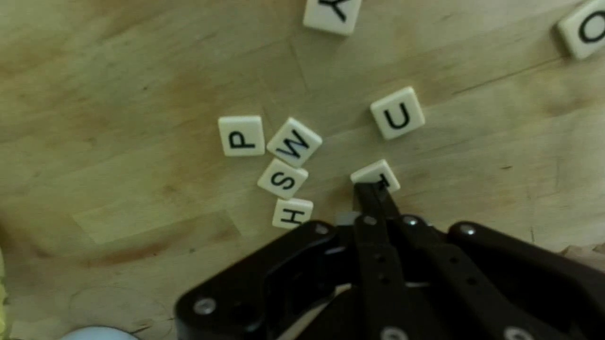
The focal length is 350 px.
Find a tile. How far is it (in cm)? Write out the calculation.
Location: (295, 142)
Opposite edges: (282, 159), (307, 127)
Size in the image = √((307 - 282)² + (159 - 127)²) = 41 px
Actual size ≈ 1.9 cm
Depth = focal length × actual size / size in the image = 350 × 1.9 / 41 = 16.2 cm
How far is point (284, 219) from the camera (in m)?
0.183
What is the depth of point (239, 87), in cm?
14.6
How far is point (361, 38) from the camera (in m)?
0.134
